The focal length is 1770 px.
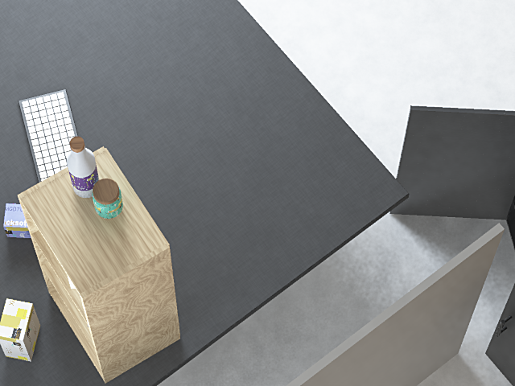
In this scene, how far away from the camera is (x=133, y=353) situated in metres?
4.300

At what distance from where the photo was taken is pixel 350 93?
5420 millimetres

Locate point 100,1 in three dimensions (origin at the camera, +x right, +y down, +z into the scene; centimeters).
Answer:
(-42.5, -51.9, 477.9)

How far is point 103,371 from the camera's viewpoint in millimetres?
4288

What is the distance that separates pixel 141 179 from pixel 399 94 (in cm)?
114.7

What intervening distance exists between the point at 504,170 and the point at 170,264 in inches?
53.37

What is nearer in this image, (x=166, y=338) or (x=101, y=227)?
(x=101, y=227)

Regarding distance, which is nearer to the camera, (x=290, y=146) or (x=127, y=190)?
(x=127, y=190)

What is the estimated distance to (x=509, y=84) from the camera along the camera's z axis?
5435mm

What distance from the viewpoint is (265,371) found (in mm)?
5085

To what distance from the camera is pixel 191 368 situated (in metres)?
5.088

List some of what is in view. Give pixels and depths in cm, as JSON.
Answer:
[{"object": "jar", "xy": [107, 198], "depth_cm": 375.5}, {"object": "keyboard", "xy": [48, 131], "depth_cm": 461.4}]

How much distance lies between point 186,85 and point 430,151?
0.698 metres

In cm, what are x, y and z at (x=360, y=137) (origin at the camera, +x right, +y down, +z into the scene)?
(31.4, -17.0, 536.5)

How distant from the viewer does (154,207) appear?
14.940 feet

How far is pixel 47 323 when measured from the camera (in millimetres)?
4434

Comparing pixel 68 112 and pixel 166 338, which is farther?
pixel 68 112

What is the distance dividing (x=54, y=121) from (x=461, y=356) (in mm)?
1386
